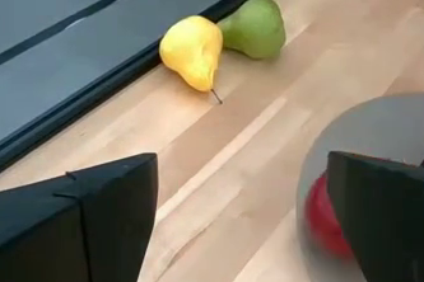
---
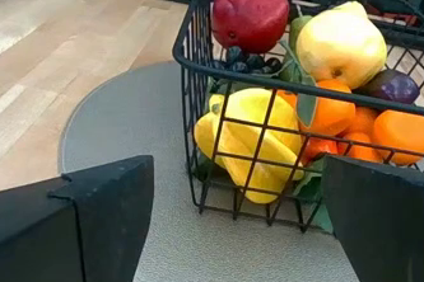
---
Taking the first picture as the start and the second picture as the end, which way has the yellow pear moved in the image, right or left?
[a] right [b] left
a
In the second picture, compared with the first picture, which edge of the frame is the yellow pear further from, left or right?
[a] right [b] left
b
